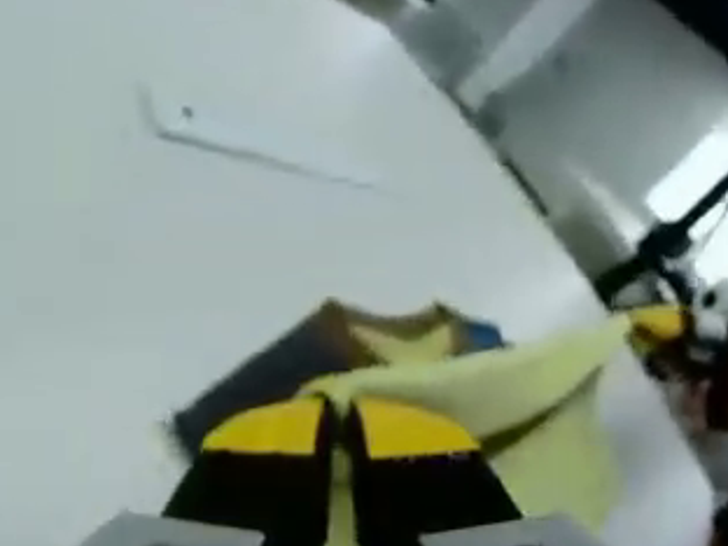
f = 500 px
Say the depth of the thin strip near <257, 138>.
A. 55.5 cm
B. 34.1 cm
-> B. 34.1 cm
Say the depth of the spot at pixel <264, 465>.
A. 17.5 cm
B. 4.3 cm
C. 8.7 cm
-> C. 8.7 cm
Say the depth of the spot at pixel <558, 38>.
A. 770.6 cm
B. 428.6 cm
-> B. 428.6 cm
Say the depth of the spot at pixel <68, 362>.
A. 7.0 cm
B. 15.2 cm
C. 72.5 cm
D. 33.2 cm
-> B. 15.2 cm
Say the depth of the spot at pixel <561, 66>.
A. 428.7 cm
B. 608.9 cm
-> A. 428.7 cm
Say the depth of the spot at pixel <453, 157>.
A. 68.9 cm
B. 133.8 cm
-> A. 68.9 cm
